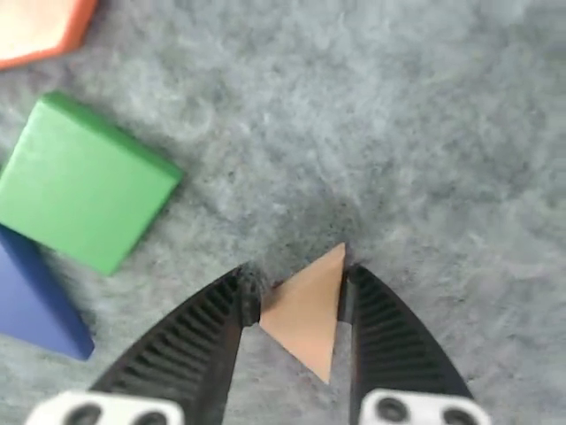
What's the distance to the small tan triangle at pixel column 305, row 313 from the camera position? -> Close to 120 mm.
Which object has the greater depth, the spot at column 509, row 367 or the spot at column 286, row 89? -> The more distant is the spot at column 509, row 367.
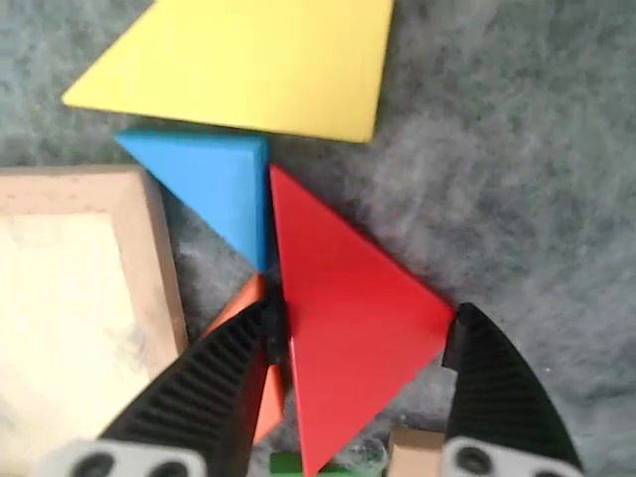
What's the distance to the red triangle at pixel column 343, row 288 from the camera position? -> Close to 109 mm.
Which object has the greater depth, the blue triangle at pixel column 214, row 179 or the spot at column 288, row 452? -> The more distant is the spot at column 288, row 452.
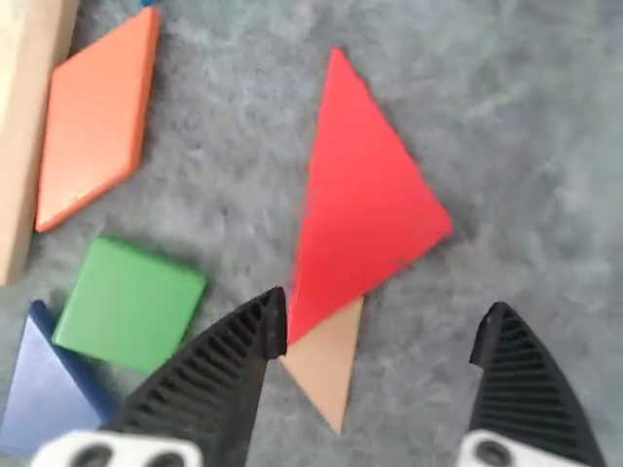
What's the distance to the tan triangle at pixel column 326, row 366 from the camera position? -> Close to 147 mm.
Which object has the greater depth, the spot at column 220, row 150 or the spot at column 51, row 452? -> The more distant is the spot at column 220, row 150.
